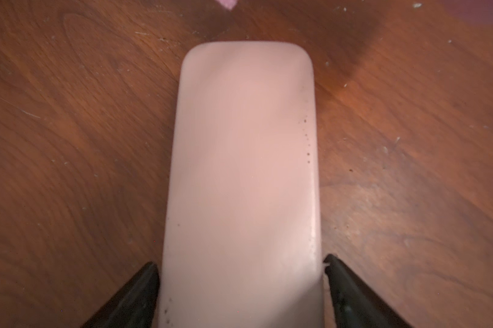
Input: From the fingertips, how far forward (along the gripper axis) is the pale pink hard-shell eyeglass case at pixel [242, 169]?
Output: 1.4 centimeters ahead.
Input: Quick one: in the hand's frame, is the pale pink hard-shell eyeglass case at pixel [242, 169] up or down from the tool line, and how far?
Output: A correction of 3.9 centimeters up.
